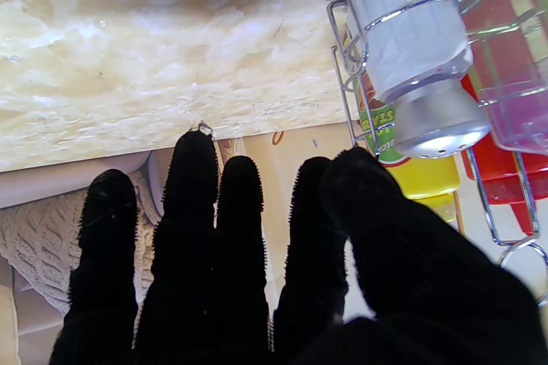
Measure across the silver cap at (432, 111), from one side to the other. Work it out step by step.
Physical size ≈ 3.4 cm
Edge pixels: (422, 86), (451, 154)
Apparent size = √((451 − 422)² + (154 − 86)²) = 74 px
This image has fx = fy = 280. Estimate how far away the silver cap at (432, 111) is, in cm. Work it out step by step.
Depth = focal length × physical size / apparent size = 280 × 3.4 / 74 = 12.9 cm
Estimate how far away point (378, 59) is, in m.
0.131
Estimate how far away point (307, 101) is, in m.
0.327
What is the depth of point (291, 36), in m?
0.184
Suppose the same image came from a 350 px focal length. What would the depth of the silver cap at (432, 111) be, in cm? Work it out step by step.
Depth = focal length × physical size / apparent size = 350 × 3.4 / 74 = 16.1 cm
